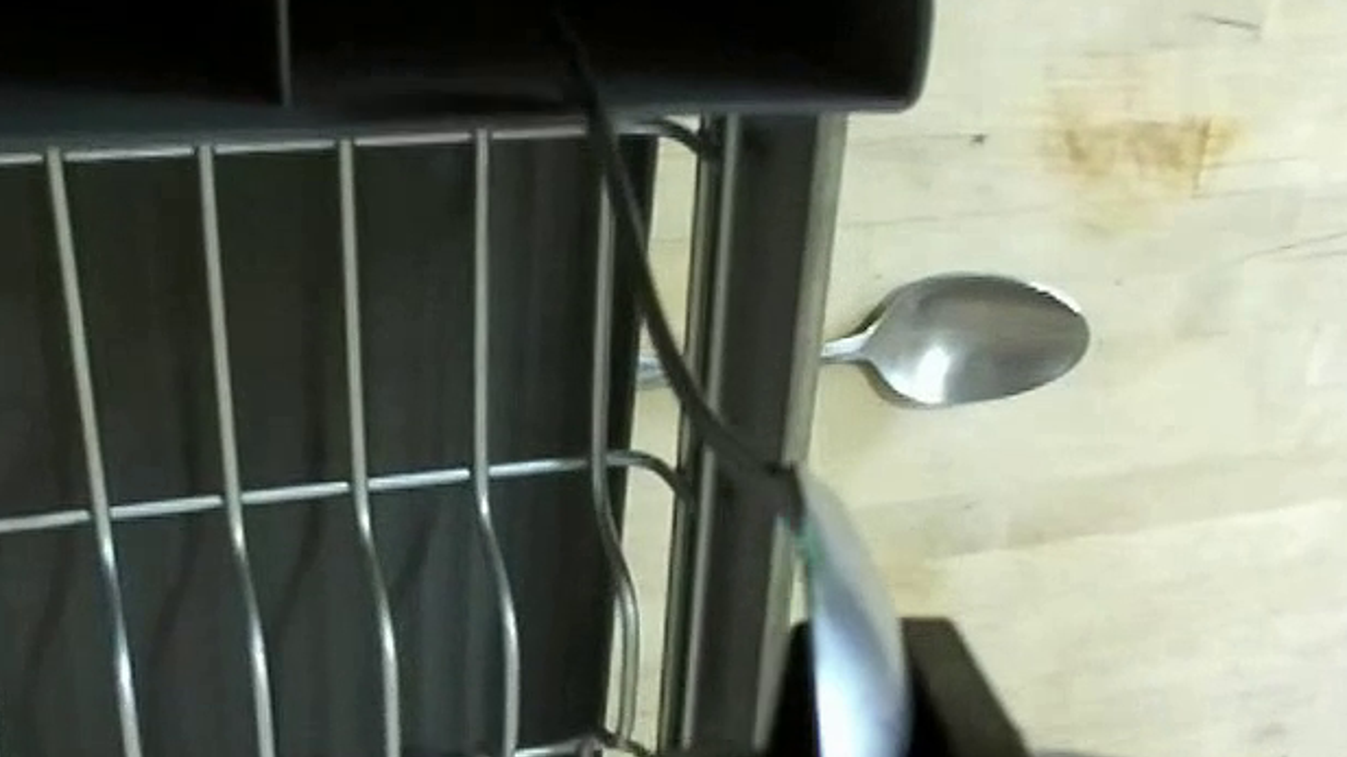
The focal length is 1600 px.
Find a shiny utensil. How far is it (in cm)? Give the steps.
Pixel: (968, 337)
Opposite edges: (947, 276), (961, 404)
Span in pixels = √((961 - 947)² + (404 - 276)²) = 129 px
Actual span ≈ 3.9 cm
Depth = focal length · actual span / span in pixels = 1600 · 3.9 / 129 = 48.4 cm
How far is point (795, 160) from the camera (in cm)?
30.7
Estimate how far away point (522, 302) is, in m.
0.38
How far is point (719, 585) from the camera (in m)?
0.38
